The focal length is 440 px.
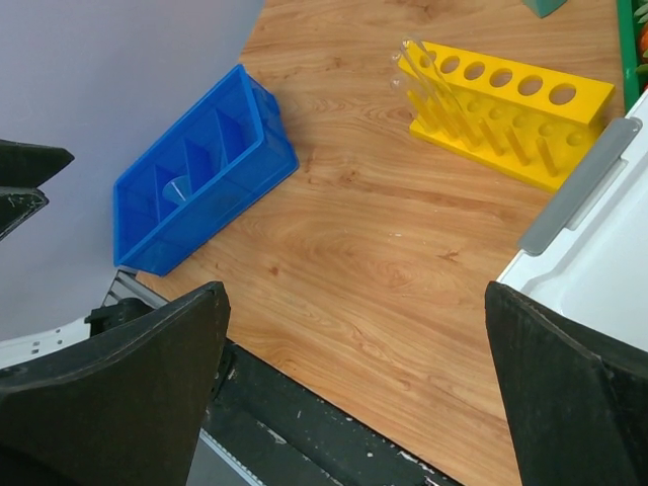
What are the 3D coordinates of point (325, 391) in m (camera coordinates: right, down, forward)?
(0.003, 0.174, 0.511)

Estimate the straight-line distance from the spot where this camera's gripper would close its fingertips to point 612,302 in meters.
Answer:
0.179

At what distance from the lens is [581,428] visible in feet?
0.263

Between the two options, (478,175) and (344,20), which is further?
(344,20)

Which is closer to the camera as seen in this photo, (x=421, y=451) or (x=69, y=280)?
(x=421, y=451)

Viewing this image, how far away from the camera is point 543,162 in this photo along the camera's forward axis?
1.403 ft

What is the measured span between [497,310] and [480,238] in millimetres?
346

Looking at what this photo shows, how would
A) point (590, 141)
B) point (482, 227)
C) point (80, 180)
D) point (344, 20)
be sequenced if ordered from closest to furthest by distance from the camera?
1. point (590, 141)
2. point (482, 227)
3. point (344, 20)
4. point (80, 180)

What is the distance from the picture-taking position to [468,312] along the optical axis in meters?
0.438

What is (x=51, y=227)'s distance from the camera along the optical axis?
78.5 centimetres

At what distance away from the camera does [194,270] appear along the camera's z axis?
0.743m

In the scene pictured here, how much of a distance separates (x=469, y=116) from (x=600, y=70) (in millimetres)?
152

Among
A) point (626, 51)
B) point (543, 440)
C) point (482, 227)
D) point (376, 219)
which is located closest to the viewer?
point (543, 440)

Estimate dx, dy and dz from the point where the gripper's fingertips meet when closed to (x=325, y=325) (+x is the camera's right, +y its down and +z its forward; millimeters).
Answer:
(-3, 85, 393)

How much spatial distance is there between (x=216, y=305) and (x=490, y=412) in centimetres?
34.6

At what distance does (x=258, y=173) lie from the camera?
0.655 m

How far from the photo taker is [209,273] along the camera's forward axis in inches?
28.26

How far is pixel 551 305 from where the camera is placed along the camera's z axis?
25.2 cm

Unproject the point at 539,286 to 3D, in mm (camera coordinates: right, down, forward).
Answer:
(134, 27, 260)

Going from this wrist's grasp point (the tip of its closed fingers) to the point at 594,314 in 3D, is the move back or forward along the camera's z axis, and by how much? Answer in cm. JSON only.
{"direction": "forward", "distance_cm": 8.7}

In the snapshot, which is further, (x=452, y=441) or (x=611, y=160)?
(x=452, y=441)

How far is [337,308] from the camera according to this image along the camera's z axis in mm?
540

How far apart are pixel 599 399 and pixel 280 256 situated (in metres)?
0.566

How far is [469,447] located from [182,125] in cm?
66.2

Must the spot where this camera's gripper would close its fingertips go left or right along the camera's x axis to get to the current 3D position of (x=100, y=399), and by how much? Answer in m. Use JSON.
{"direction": "left", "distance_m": 0.045}

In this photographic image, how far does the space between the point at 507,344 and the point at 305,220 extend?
0.515 metres

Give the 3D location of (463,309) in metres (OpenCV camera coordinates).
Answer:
(0.145, 0.069, 0.443)
